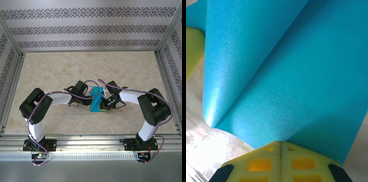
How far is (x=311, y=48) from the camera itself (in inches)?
2.32

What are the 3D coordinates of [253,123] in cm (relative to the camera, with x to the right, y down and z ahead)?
(-1.5, 2.2, 9.8)

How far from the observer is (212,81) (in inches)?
3.23

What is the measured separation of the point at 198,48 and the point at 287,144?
0.075 metres

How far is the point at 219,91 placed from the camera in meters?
0.086

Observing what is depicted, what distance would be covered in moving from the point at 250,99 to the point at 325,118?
0.045 m

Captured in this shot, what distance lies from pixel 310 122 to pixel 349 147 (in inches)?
0.79

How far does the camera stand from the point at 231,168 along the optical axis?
0.202ft

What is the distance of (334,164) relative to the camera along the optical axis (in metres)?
0.063

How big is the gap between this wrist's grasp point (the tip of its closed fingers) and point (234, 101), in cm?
4.3

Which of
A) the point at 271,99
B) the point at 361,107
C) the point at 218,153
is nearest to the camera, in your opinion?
the point at 361,107

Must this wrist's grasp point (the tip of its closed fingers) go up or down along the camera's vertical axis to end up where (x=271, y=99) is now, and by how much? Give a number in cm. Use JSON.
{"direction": "up", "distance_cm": 3.2}

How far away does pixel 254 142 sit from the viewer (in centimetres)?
10.6

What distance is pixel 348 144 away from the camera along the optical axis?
0.065 meters

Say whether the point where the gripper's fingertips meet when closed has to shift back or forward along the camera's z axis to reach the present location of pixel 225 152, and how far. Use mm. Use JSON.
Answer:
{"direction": "forward", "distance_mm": 54}

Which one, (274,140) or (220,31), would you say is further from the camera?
(274,140)

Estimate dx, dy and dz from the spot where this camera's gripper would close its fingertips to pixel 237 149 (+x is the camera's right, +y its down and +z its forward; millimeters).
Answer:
(-36, 15, 37)

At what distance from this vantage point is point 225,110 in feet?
0.346

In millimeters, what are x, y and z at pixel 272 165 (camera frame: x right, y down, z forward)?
(-2, 32, 63)

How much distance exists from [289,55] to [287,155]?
4.7 centimetres

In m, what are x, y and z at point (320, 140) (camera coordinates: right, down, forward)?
(0.022, 0.024, 0.072)

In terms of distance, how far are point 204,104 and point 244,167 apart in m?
0.064

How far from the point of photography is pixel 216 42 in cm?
6.4

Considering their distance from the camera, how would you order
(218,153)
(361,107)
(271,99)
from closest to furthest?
(361,107) < (271,99) < (218,153)

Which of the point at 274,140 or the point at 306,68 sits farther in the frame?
the point at 274,140

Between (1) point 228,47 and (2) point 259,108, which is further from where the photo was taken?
(2) point 259,108
